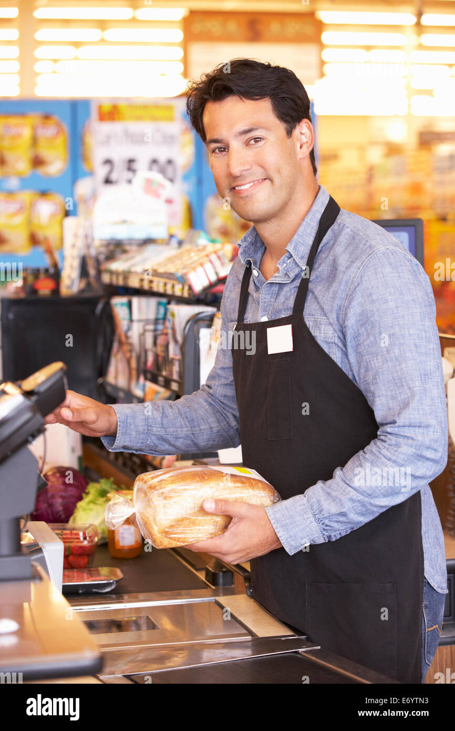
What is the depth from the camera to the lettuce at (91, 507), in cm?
281.2
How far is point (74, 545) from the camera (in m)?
2.453
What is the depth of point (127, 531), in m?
2.584
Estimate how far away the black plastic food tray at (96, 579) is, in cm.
219.5
